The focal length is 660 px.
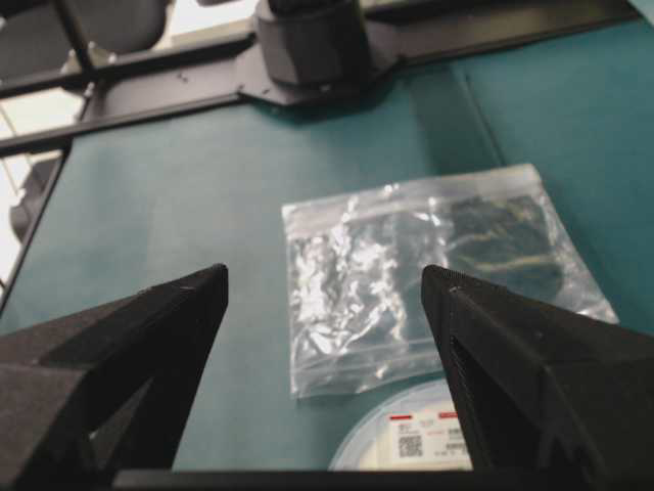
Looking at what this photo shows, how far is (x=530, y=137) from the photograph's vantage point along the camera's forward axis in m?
0.619

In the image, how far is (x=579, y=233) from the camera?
521 millimetres

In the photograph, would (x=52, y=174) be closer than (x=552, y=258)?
No

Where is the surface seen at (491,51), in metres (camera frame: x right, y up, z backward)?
(0.189, 0.228, -0.744)

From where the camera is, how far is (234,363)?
1.603 feet

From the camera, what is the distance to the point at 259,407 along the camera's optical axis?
45.7cm

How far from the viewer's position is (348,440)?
418mm

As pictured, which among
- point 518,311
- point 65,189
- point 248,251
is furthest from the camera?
point 65,189

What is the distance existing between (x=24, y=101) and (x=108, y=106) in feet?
0.464

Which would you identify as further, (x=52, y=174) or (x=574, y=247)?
(x=52, y=174)

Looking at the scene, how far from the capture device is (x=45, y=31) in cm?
162.5

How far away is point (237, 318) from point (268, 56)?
13.49 inches

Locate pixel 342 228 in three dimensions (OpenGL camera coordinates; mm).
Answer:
(18, 23, -570)

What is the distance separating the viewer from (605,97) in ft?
2.109

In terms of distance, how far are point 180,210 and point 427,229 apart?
0.240 m

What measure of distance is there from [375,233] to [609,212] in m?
0.188

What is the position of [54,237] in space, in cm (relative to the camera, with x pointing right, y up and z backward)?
(-25.7, 1.7, -63.8)

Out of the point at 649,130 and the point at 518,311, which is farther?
the point at 649,130

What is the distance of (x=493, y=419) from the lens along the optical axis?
12.3cm

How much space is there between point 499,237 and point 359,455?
0.702 ft

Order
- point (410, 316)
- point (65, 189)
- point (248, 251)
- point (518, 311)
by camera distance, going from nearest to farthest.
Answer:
point (518, 311) → point (410, 316) → point (248, 251) → point (65, 189)

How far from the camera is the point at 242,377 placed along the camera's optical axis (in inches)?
18.82

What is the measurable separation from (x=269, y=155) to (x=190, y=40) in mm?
415
